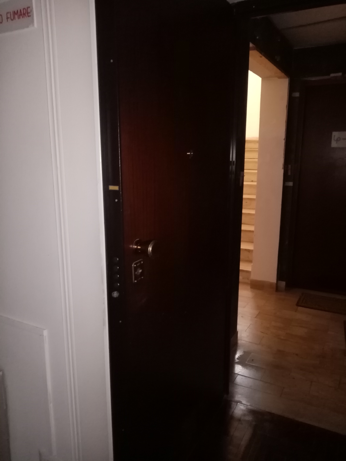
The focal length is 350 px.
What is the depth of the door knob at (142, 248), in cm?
112.9
